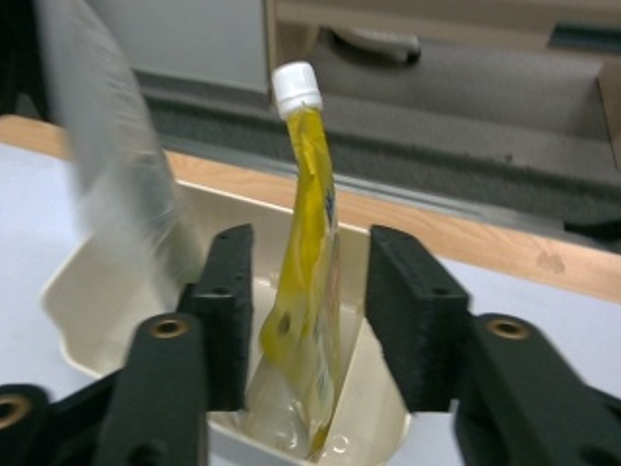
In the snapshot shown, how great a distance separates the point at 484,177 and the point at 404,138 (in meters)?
0.29

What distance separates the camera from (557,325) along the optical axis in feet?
1.15

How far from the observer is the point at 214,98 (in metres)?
1.58

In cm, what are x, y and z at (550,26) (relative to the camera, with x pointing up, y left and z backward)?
(54.2, -62.4, -115.2)

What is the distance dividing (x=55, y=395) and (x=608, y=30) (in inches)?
55.12

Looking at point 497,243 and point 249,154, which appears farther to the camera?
point 249,154

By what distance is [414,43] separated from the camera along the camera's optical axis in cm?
171.0

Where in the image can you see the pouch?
(301, 282)

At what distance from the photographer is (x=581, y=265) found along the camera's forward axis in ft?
1.36

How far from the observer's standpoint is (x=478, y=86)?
1.67m

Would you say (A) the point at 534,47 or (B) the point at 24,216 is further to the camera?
(A) the point at 534,47

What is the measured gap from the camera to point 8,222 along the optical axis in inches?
15.80

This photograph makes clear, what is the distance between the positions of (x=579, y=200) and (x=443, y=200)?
39.2 cm

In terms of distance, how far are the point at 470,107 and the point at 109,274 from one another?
1.55m

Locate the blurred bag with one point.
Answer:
(111, 146)

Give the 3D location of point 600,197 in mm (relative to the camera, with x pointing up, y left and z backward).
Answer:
(106, -850, -1309)

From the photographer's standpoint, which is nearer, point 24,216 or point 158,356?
point 158,356

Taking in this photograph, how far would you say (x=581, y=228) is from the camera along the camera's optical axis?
47.18 inches

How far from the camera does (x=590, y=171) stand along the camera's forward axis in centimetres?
137.6
